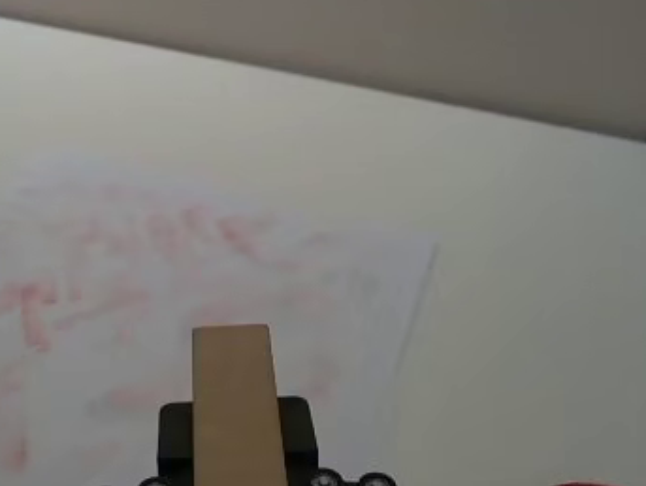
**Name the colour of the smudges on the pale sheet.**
Faded red or pink

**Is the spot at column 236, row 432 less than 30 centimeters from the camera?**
yep

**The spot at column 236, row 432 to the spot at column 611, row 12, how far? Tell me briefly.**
Roughly 41.4 centimeters in a straight line.

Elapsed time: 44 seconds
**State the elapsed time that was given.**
The elapsed time is 44 seconds.

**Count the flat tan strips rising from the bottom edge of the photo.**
One

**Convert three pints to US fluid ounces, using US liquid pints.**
Three US liquid pints equal 48 US fluid ounces.

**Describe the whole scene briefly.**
A pale surface fills most of the view, with a whitish sheet covered in faint reddish smudges on the left. A flat tan piece with dark parts behind it rises from the bottom edge, and a grey-brown area crosses the top. The background looks soft and slightly blurry.

